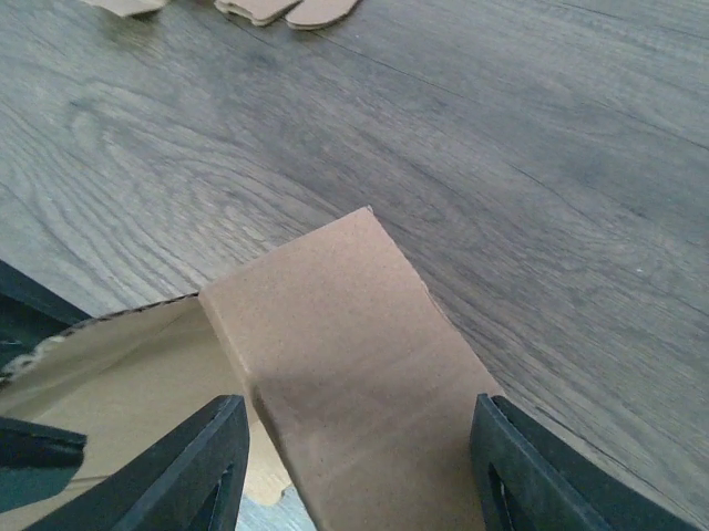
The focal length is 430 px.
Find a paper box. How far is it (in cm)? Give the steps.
Position in the image: (360, 381)
Endpoints: (32, 370), (485, 370)
Apparent span = 485 - 32 = 453 px
True span: about 10.6 cm
Depth = focal length * true span / apparent span = 430 * 10.6 / 453 = 10.1 cm
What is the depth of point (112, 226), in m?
0.356
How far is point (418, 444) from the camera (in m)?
0.097
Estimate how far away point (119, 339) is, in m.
0.109
